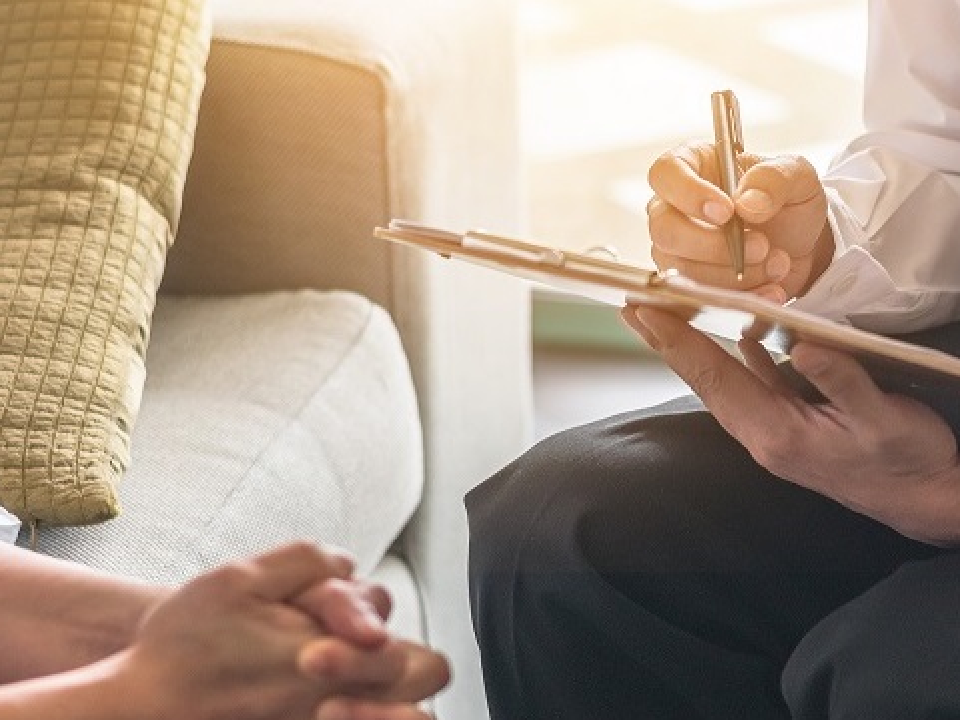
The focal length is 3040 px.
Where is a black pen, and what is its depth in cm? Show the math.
Location: (729, 164)
Edge pixels: (723, 90), (739, 280)
Size in pixels = √((739 - 723)² + (280 - 90)²) = 191 px
Actual size ≈ 7.9 cm
Depth = focal length · actual size / size in pixels = 3040 · 7.9 / 191 = 125.7 cm
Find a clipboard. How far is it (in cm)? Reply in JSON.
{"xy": [763, 322], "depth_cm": 109.3}
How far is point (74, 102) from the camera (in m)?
1.440
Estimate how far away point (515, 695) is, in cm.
128.9
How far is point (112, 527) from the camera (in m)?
1.326
